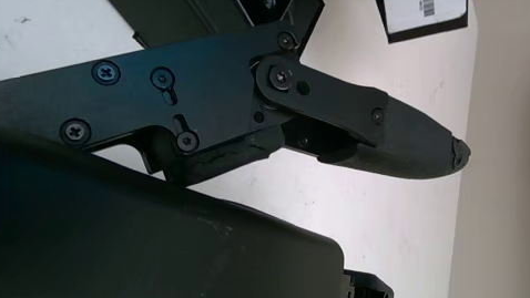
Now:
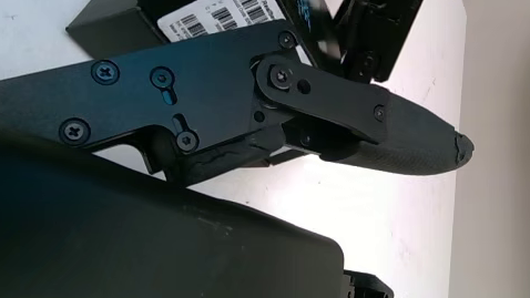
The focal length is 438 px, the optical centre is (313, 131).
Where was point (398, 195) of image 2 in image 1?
[400, 191]
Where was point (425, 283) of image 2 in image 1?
[423, 283]
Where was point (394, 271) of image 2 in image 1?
[391, 265]
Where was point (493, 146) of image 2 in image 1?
[501, 159]
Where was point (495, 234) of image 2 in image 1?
[499, 247]
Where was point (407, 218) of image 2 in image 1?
[408, 215]
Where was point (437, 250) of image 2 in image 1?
[438, 254]
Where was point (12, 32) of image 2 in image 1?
out of view
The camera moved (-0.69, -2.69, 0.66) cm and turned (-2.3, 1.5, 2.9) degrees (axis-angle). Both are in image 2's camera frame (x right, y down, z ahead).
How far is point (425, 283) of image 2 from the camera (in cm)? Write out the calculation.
In image 1: (423, 283)
Lens distortion: small
With the camera's turn undone = (423, 283) rotated by (2.3, -1.5, -2.9) degrees = (417, 257)
Shift in y = 257 - 283 = -26 px
Pixels from centre = 257 - 131 = 126 px
Depth = (focal length · move down - pixels from centre · move ahead) / shift = (438 · (-2.69) - 126 · 0.66) / (-26) = (-1178.22 - 83.16) / (-26) = -1261.38 / (-26) = 48.5 cm
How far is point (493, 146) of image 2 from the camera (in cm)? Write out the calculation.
In image 1: (501, 159)
Lens distortion: small
With the camera's turn undone = (501, 159) rotated by (2.3, -1.5, -2.9) degrees = (488, 132)
Shift in y = 132 - 146 = -14 px
Pixels from centre = 132 - 131 = 1 px
Depth = (focal length · move down - pixels from centre · move ahead) / shift = (438 · (-2.69) - 1 · 0.66) / (-14) = (-1178.22 - 0.66) / (-14) = -1178.88 / (-14) = 84.2 cm
